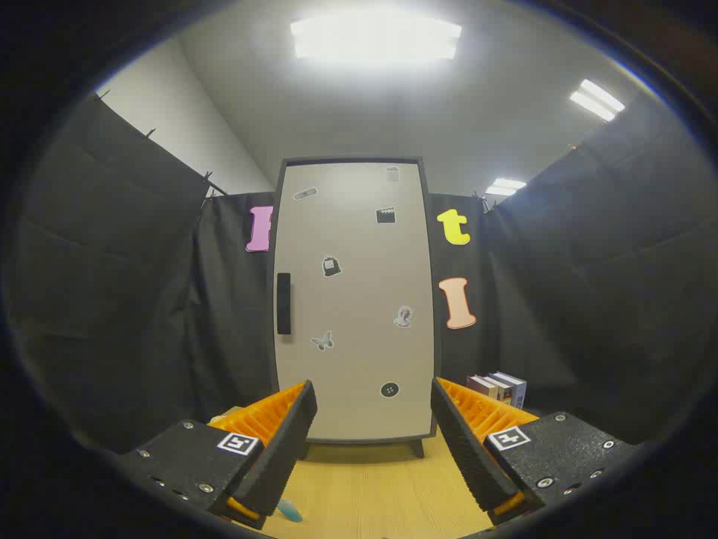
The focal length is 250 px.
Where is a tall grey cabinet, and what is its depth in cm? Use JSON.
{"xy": [354, 299], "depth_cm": 49.4}
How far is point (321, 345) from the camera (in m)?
0.47
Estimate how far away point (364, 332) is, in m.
0.48
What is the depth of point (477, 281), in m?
1.22
